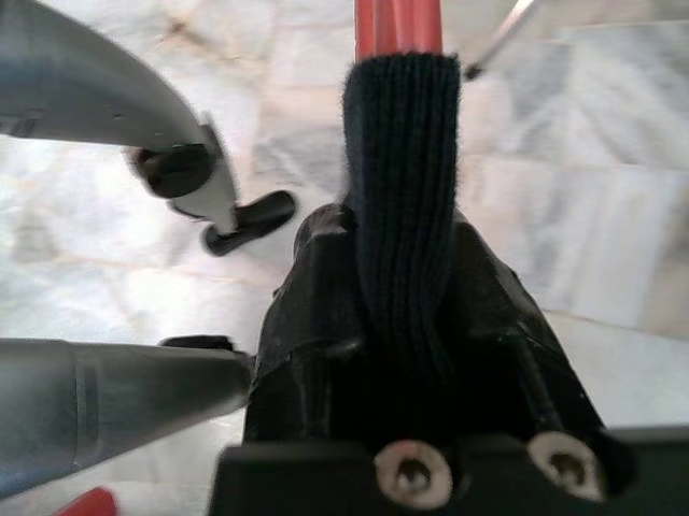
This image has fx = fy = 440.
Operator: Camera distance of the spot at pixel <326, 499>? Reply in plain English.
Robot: Looking through the camera, the spot at pixel <326, 499> is about 2.1 inches away.
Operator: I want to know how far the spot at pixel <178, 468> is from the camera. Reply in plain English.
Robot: The estimated depth of the spot at pixel <178, 468> from the camera is 29.5 inches.
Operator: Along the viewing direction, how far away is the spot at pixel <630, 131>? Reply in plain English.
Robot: The z-distance from the camera to the spot at pixel <630, 131> is 33.2 inches.
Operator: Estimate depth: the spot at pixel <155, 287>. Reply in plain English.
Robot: The image puts the spot at pixel <155, 287> at a depth of 32.2 inches.
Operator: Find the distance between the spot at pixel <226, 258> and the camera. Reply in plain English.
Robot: The z-distance from the camera to the spot at pixel <226, 258> is 32.1 inches.
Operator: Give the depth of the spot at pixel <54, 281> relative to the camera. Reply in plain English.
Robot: The depth of the spot at pixel <54, 281> is 33.3 inches.
